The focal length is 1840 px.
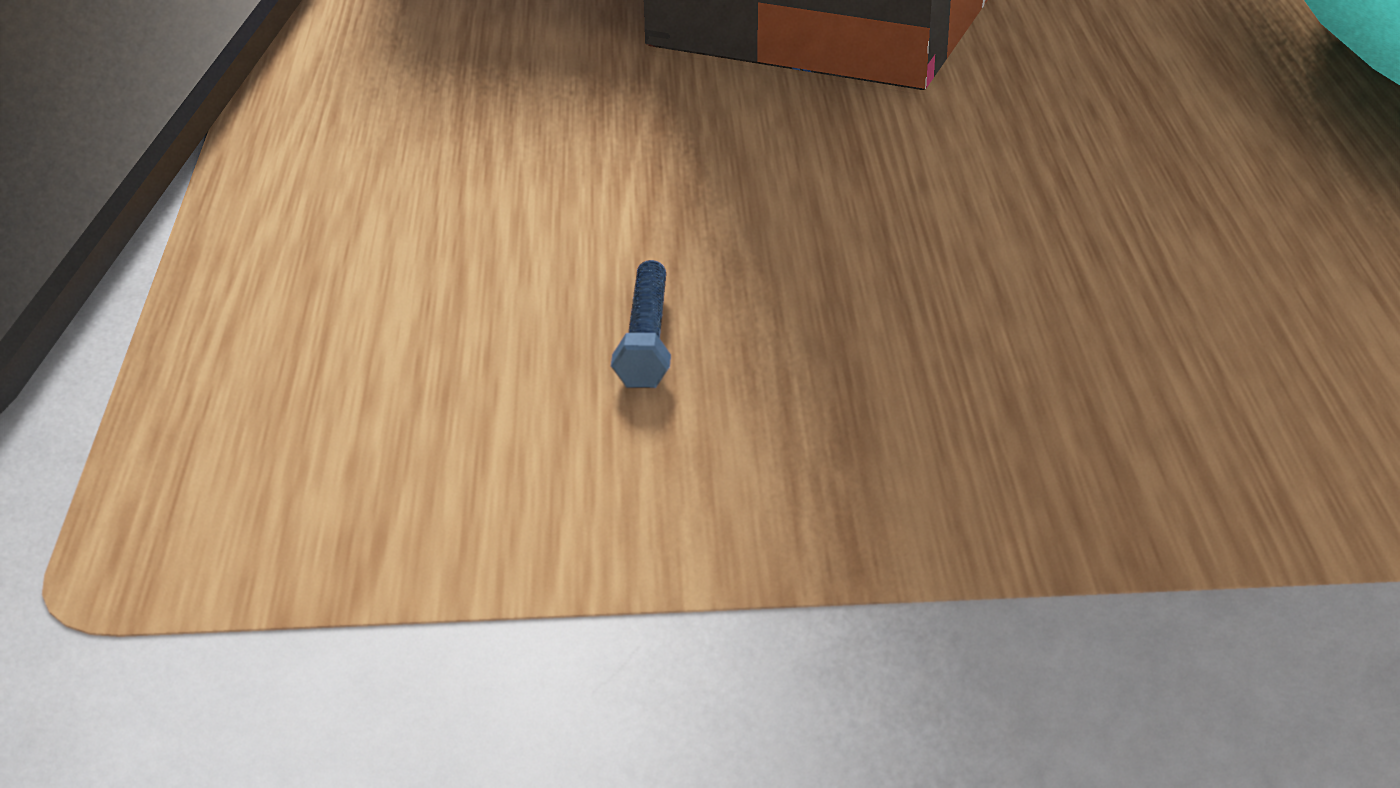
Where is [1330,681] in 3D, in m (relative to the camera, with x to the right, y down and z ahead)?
(0.078, 0.035, 0.227)

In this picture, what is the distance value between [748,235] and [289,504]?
9.8 cm

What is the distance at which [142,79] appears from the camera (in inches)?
13.72

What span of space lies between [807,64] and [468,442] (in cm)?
13.5

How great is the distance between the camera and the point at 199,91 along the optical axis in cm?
34.6

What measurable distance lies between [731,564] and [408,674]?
45 millimetres

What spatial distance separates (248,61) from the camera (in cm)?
36.8

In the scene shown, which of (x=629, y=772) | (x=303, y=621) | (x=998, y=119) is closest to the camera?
(x=629, y=772)

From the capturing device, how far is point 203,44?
0.36 m

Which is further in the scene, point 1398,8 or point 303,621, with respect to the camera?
point 1398,8

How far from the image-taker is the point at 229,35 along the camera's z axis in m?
0.36

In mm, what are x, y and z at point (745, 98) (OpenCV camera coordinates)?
(9, -58, 361)

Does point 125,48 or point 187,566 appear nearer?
point 187,566

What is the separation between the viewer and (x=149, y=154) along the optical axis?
325 mm

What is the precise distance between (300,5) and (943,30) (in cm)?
14.1

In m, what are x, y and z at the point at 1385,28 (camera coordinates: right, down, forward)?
(0.130, -0.069, 0.349)

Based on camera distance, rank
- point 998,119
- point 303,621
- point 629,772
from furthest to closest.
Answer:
point 998,119 → point 303,621 → point 629,772

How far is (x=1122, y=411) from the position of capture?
274 mm

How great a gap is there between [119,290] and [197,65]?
6.6cm

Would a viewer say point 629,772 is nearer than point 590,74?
Yes

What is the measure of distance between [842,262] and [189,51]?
0.14 metres

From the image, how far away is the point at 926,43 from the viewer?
35.6 cm

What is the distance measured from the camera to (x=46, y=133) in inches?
13.02
